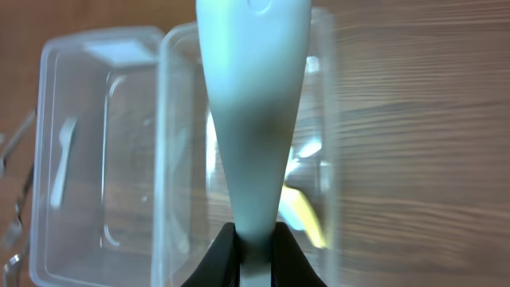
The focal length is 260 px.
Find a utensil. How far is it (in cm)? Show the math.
Location: (69, 123)
Endpoints: (53, 207), (70, 117)
Size in the image = √((70 - 53)² + (207 - 117)²) = 92 px
Physical size ≈ 16.0 cm
Distance = focal length · physical size / size in the image = 260 · 16.0 / 92 = 45.2 cm
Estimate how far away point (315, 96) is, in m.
0.346
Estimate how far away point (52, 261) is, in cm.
34.7
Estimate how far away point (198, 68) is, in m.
0.393
